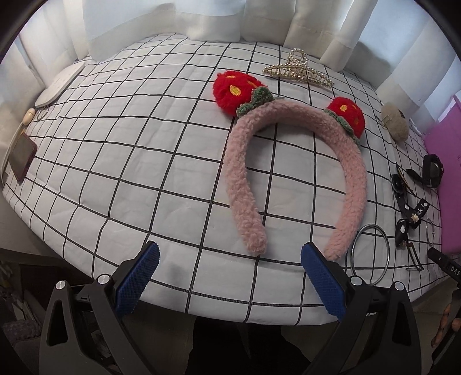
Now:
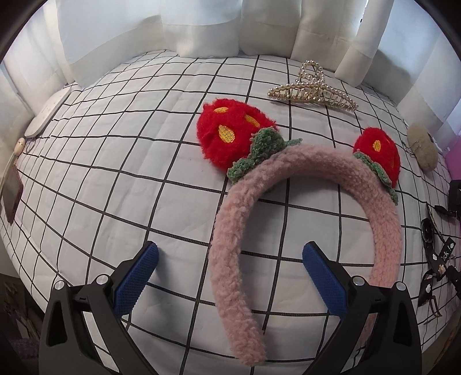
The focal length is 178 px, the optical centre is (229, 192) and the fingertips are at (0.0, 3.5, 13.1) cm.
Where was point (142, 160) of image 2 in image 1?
[167, 110]
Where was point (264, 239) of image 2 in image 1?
[259, 160]
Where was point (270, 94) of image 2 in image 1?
[264, 71]
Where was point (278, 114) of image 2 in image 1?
[269, 85]
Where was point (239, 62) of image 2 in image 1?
[241, 47]
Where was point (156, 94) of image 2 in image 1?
[174, 66]
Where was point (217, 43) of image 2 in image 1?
[223, 30]
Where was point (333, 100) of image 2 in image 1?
[313, 78]
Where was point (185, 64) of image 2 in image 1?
[196, 46]
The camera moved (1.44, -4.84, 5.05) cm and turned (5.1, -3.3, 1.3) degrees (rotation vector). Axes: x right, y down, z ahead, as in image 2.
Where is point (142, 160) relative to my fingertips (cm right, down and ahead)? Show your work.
In image 1: (167, 110)
Lens distortion: large, but it has little effect on this depth
With the camera's turn undone = (167, 110) rotated by (-5.1, 3.3, -1.3) degrees = (179, 131)
Shift in x = 179 - 142 = 37 px
Pixels from centre = 179 - 229 = -50 px
Depth = (focal length * move right - pixels from centre * move ahead) / shift = (178 * 1.44 - (-50) * 5.05) / 37 = (256.32 - (-252.5)) / 37 = 508.82 / 37 = 13.8 cm
Right of the camera: about -7.6 cm
Down from the camera: about -2.8 cm
From the fingertips = (right, down, depth) - fingertips = (-7.6, -2.8, 13.8) - (0.0, 3.5, 13.1) = (-7.6, -6.3, 0.7) cm
If I closed now, would that point be between the fingertips? no
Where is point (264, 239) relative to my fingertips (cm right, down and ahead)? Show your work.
In image 1: (259, 160)
Lens distortion: small
With the camera's turn undone = (259, 160) rotated by (-5.1, 3.3, -1.3) degrees = (269, 175)
Shift in y = 175 - 239 = -64 px
Pixels from centre = 175 - 192 = -17 px
Depth = (focal length * move down - pixels from centre * move ahead) / shift = (178 * (-4.84) - (-17) * 5.05) / (-64) = (-861.52 - (-85.85)) / (-64) = -775.67 / (-64) = 12.1 cm
Right of the camera: about 2.5 cm
Down from the camera: about 3.3 cm
From the fingertips = (right, down, depth) - fingertips = (2.5, 3.3, 12.1) - (0.0, 3.5, 13.1) = (2.5, -0.2, -1.0) cm
If I closed now, would that point be between the fingertips? maybe
